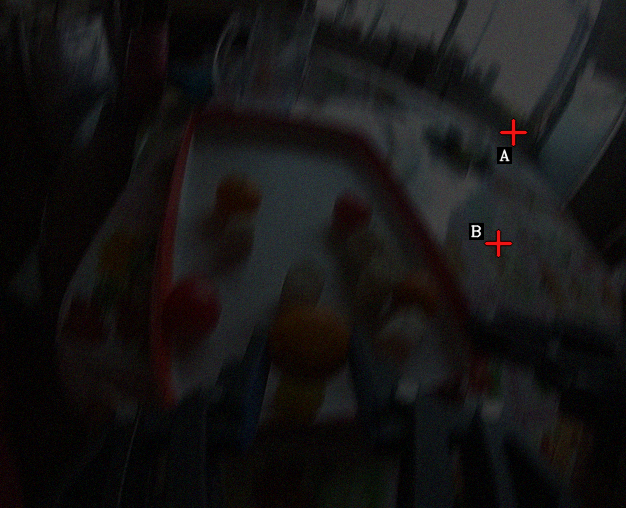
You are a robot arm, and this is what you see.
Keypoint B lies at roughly 34.1 centimetres from the camera.
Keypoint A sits 146.4 centimetres from the camera.
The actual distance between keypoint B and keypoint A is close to 175.9 centimetres.
